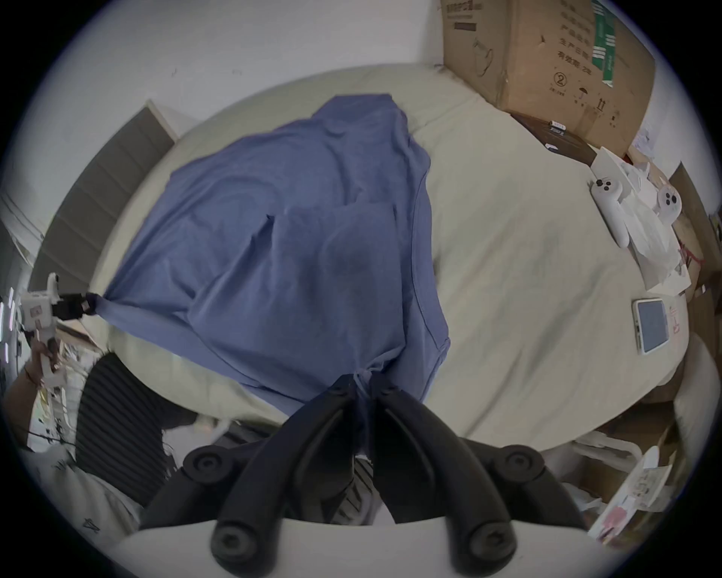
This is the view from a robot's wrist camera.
depth of the spot at pixel 301,257 (cm): 19.7
more remote of the spot at pixel 269,141 and the spot at pixel 174,301: spot at pixel 269,141
sensor-to-spot at pixel 228,211 distance (cm): 24.9
est. distance the spot at pixel 446,110 to the spot at pixel 174,301 (cm): 55.1
true distance the spot at pixel 301,257 to the spot at pixel 228,211 (cm): 16.0
the spot at pixel 446,110 depth (cm): 29.7
